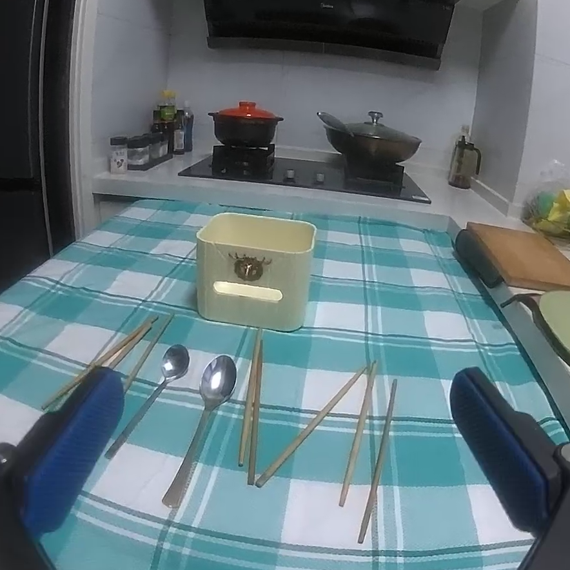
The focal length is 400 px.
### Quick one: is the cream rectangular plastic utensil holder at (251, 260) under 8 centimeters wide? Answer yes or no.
No

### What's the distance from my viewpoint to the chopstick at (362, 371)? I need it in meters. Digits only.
0.487

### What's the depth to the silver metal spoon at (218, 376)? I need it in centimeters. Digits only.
42.8

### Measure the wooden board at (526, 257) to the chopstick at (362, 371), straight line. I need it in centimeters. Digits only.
45.9

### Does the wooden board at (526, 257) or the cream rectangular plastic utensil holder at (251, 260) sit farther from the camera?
wooden board

